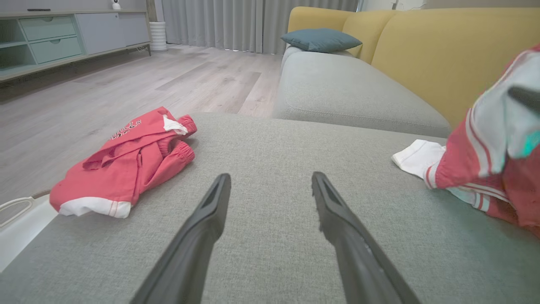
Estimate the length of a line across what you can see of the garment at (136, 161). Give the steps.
Physical span ≈ 19.7 cm
Opposite edges: (70, 214), (191, 119)
Apparent span = √((191 − 70)² + (214 − 119)²) = 154 px
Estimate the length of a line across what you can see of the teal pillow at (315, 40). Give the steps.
Physical span ≈ 59.8 cm
Opposite edges: (284, 40), (359, 40)
Apparent span = 359 − 284 = 75 px
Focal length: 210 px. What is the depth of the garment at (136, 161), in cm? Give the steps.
Depth = focal length × physical span ÷ apparent span = 210 × 19.7 ÷ 154 = 26.9 cm
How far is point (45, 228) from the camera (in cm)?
21.7
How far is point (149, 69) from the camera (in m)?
2.05
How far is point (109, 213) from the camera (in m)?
0.20
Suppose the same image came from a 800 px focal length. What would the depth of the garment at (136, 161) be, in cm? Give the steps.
Depth = focal length × physical span ÷ apparent span = 800 × 19.7 ÷ 154 = 102.3 cm
